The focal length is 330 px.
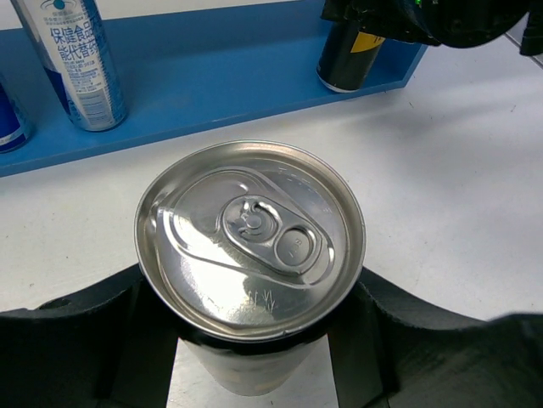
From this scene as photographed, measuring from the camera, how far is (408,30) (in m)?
0.266

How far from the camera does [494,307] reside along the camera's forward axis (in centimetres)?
28.8

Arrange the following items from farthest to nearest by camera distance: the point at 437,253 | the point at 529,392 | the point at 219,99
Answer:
the point at 219,99, the point at 437,253, the point at 529,392

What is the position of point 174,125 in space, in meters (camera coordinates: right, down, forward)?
(-0.097, -0.081, 0.334)

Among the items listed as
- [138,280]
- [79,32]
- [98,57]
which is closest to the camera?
[138,280]

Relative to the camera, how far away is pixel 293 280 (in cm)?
7.9

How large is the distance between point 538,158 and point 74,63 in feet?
1.646

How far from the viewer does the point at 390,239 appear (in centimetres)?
31.0

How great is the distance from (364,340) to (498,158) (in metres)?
0.409

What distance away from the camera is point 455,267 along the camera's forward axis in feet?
0.996

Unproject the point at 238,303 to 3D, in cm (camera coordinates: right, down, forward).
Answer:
(-0.7, 2.3, 7.8)

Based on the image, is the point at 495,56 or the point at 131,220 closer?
the point at 131,220

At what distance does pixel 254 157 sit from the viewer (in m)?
0.105

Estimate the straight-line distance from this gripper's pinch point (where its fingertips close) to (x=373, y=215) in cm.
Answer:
20.2

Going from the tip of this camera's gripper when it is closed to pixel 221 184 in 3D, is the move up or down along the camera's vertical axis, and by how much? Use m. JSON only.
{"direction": "up", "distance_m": 0.024}

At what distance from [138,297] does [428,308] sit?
0.071 metres

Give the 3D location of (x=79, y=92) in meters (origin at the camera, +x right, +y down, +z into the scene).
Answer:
(-0.158, -0.094, 0.272)

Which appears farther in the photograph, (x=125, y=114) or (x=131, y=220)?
(x=125, y=114)

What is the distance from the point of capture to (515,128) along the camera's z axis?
424 millimetres

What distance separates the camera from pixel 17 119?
277 millimetres

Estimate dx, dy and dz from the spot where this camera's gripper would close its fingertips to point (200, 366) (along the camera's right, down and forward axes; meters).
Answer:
(-0.043, 0.095, 0.083)

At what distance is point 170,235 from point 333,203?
0.045 m

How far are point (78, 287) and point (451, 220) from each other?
341mm

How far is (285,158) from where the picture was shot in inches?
4.11

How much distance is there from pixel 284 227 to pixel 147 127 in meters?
0.283

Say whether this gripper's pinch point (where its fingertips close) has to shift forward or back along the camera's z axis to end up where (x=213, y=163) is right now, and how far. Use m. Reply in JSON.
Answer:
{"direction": "back", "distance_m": 0.046}

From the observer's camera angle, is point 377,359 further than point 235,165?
No
